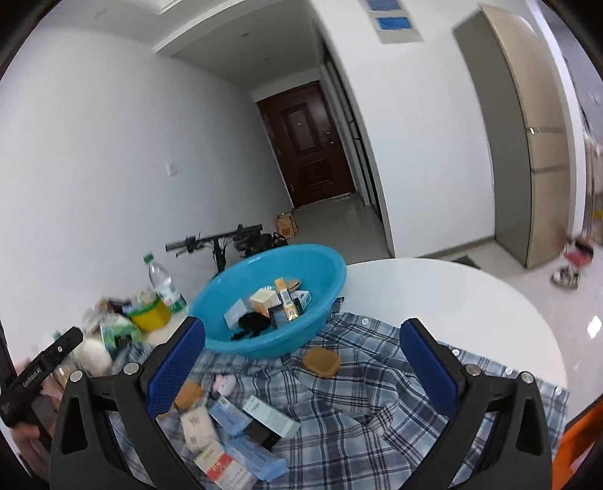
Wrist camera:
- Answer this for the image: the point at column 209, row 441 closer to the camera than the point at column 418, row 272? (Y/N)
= Y
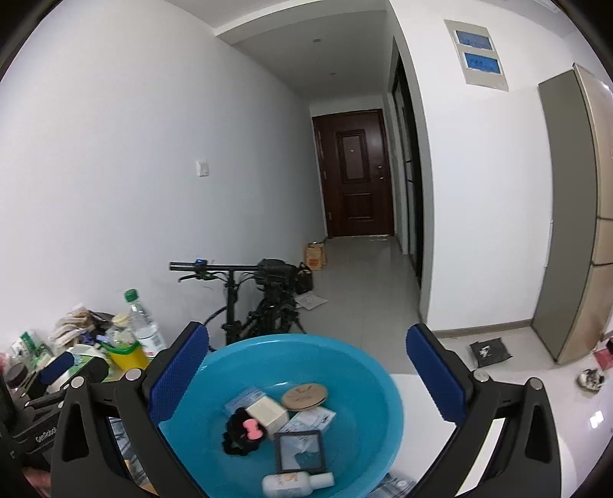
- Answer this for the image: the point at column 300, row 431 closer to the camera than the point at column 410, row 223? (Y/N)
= Y
